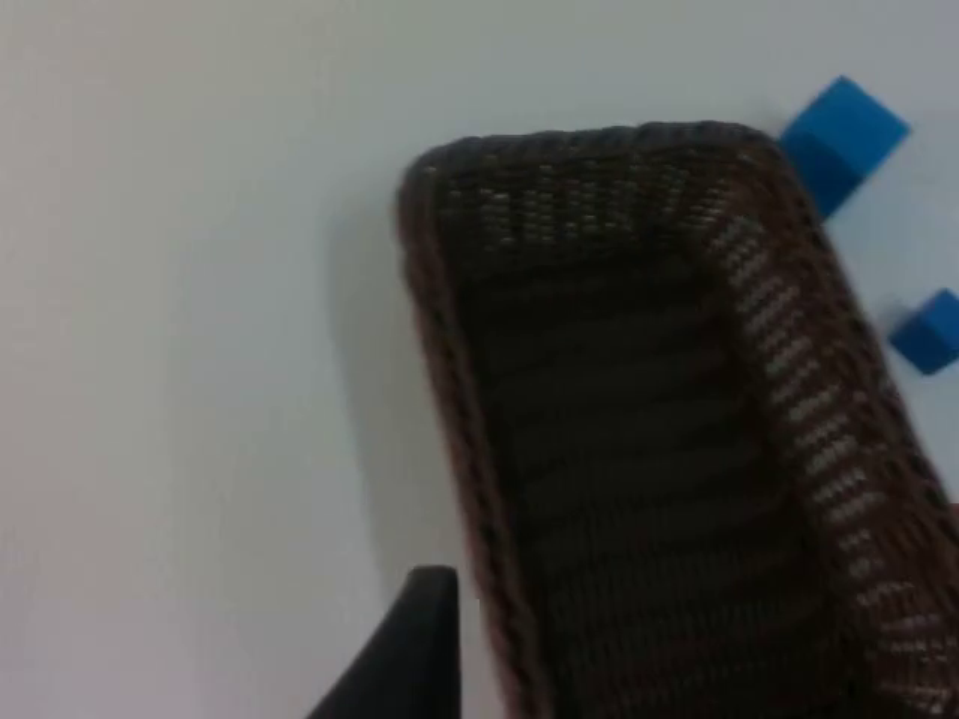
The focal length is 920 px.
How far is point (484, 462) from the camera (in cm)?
34.3
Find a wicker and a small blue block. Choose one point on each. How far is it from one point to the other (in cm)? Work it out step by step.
Wicker: at (711, 528), depth ≈ 40.6 cm
Small blue block: at (841, 138), depth ≈ 46.5 cm
Gap across the image ≈ 20.2 cm
Depth gap = 46.5 − 40.6 = 5.9 cm
Distance = √(gap across the image² + depth gap²) = √(20.2² + 5.9²) = 21.0 cm
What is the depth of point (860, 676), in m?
0.39
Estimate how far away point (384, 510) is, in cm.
38.7
